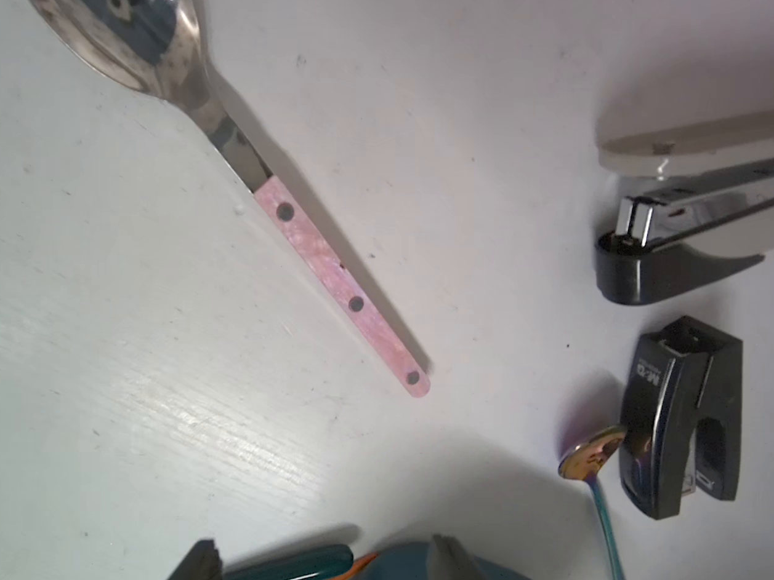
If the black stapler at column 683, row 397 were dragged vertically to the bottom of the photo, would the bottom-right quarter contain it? yes
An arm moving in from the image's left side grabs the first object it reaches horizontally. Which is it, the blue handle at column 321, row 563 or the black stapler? the blue handle
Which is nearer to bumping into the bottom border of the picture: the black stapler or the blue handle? the blue handle
